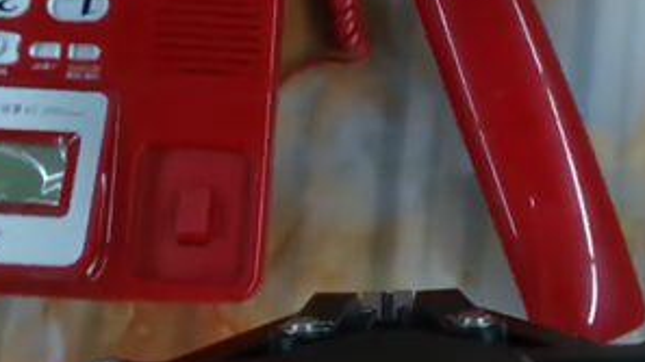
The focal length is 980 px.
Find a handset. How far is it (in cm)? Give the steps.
Position in the image: (520, 120)
Edges: (465, 138), (571, 100)
Size in pixels = √((571 - 465)² + (138 - 100)²) = 113 px
True size ≈ 4.5 cm
Depth = focal length · true size / size in pixels = 980 · 4.5 / 113 = 39.0 cm
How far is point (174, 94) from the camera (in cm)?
38.0
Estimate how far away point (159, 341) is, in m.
0.418
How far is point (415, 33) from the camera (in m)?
0.430
